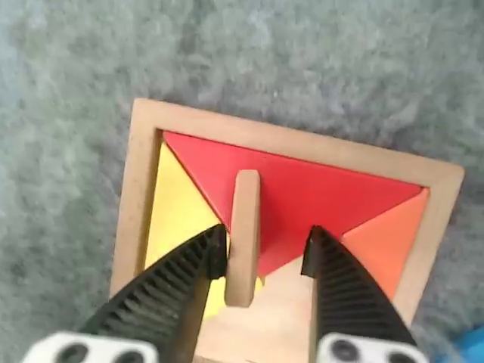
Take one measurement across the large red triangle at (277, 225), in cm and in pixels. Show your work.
True size: about 4.7 cm
Endpoints: (268, 273), (292, 159)
Apparent size = sqrt((292 - 268)^2 + (273 - 159)^2) = 116 px
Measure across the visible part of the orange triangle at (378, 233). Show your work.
True size: about 2.0 cm
Endpoints: (359, 226), (412, 245)
Apparent size = sqrt((412 - 359)^2 + (245 - 226)^2) = 56 px
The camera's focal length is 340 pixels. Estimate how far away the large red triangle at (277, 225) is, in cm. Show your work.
Depth = focal length * true size / apparent size = 340 * 4.7 / 116 = 13.8 cm
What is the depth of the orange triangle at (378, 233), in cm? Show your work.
Depth = focal length * true size / apparent size = 340 * 2.0 / 56 = 12.1 cm
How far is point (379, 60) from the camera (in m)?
0.125
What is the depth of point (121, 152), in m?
0.144
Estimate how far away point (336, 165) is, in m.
0.125
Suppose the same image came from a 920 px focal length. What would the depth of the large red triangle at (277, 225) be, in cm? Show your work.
Depth = focal length * true size / apparent size = 920 * 4.7 / 116 = 37.3 cm
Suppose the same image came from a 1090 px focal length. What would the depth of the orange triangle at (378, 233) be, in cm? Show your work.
Depth = focal length * true size / apparent size = 1090 * 2.0 / 56 = 38.9 cm
